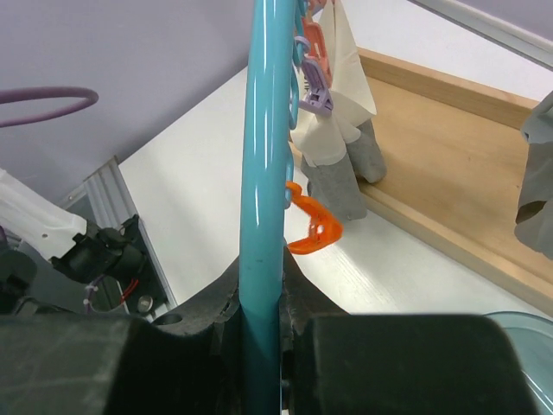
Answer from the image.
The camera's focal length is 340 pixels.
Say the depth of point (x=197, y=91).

In camera coordinates, point (x=197, y=91) has a depth of 77.0 cm.

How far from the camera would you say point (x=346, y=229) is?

Point (x=346, y=229) sits 52.0 cm from the camera.

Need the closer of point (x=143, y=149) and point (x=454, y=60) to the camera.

Comparing point (x=143, y=149) with point (x=454, y=60), the nearer to the camera is point (x=454, y=60).

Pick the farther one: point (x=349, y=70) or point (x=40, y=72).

Seen from the camera, of point (x=349, y=70) and point (x=40, y=72) the further one is point (x=40, y=72).

